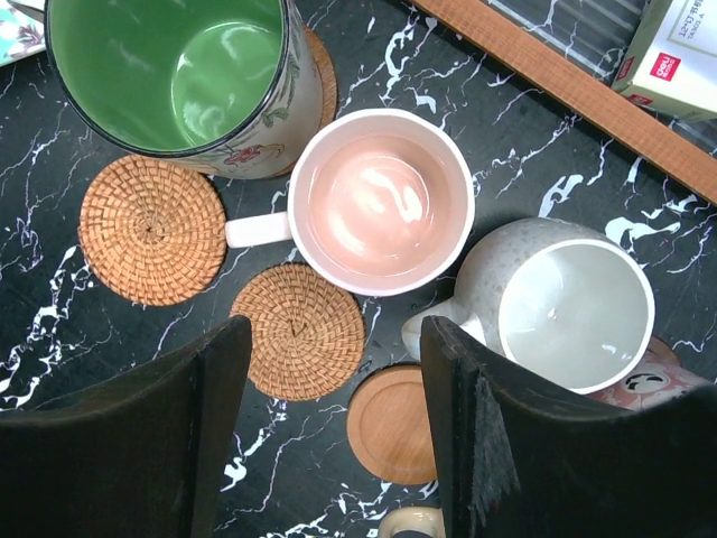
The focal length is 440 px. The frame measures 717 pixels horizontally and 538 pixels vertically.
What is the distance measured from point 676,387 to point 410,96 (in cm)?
22.5

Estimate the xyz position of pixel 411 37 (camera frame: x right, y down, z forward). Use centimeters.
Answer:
(3.4, -15.4, 28.7)

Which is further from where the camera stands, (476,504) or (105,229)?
(105,229)

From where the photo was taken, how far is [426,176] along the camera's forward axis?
0.911 ft

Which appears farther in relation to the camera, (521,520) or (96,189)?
(96,189)

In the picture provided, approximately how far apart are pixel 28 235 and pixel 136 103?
163 millimetres

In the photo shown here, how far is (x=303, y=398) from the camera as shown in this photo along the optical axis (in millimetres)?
318

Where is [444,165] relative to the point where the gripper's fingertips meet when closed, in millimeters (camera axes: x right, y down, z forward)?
(50, -70, 70)

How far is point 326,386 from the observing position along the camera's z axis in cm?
31.7

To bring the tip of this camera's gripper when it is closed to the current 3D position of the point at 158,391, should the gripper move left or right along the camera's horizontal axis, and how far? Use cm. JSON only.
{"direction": "left", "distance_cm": 2.9}

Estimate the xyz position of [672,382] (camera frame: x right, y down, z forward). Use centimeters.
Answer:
(15.7, 5.5, 21.9)

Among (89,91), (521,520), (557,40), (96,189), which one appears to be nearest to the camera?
(521,520)

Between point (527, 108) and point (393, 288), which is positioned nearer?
point (393, 288)

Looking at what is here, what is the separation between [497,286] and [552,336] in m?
0.094

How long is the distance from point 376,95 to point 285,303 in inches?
6.06

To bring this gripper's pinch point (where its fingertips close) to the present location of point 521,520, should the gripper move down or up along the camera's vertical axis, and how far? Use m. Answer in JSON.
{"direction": "down", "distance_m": 0.023}

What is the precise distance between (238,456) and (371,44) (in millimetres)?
310

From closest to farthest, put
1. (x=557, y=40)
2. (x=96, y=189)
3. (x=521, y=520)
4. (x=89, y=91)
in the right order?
(x=521, y=520)
(x=89, y=91)
(x=557, y=40)
(x=96, y=189)

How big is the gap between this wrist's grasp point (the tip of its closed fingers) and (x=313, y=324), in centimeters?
16.3

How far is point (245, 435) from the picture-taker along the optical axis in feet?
1.083

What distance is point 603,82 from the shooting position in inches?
11.18

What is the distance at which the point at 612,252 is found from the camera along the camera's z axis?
0.688ft

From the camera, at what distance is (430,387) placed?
0.131 meters

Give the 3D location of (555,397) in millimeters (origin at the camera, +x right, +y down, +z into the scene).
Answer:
(34, 22, 76)

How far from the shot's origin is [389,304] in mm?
312

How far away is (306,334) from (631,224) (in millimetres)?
234

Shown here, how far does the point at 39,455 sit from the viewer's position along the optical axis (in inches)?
1.91
